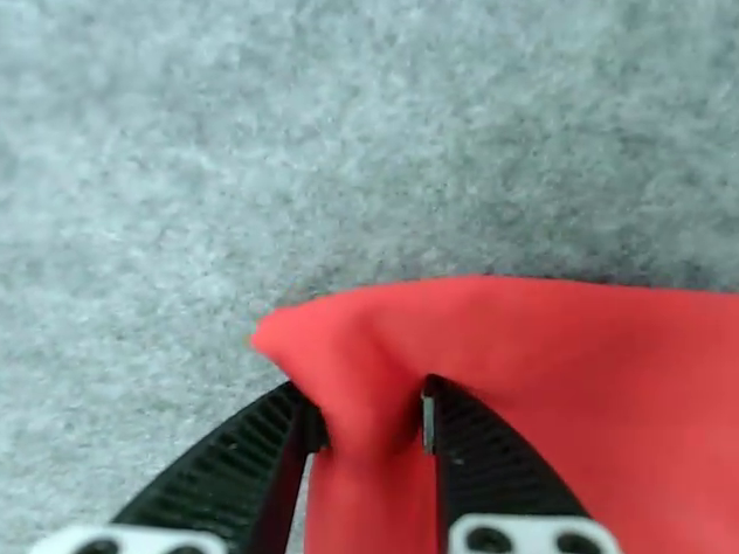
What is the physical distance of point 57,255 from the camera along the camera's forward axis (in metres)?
0.105

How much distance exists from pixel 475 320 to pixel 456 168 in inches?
1.27

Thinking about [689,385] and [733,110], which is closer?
[733,110]

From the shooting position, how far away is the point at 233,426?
99 millimetres

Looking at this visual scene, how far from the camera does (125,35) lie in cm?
8.7

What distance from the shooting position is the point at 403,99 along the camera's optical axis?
0.300 ft

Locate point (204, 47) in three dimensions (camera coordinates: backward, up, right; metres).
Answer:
(-0.087, 0.038, -0.027)

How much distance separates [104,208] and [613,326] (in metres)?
0.103

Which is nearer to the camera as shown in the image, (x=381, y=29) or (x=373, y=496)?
(x=381, y=29)

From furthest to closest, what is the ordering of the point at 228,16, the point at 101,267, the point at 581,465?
the point at 581,465 → the point at 101,267 → the point at 228,16

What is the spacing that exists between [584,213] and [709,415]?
0.059 m

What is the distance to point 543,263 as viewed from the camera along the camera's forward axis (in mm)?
106

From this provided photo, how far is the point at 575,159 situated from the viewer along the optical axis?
0.096 meters

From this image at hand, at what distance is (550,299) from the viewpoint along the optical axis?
10.8 centimetres

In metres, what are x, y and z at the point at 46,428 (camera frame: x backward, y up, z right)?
(-0.125, -0.036, -0.077)

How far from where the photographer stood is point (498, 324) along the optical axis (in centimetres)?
11.1

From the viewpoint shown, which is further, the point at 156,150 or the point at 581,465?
the point at 581,465

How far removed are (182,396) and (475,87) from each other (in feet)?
0.295

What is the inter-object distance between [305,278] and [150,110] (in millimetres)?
42

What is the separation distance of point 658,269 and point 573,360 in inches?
0.99

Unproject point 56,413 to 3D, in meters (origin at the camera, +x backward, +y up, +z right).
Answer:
(-0.123, -0.032, -0.073)

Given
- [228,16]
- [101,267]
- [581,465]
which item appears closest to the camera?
[228,16]

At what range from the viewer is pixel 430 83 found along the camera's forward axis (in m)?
0.090
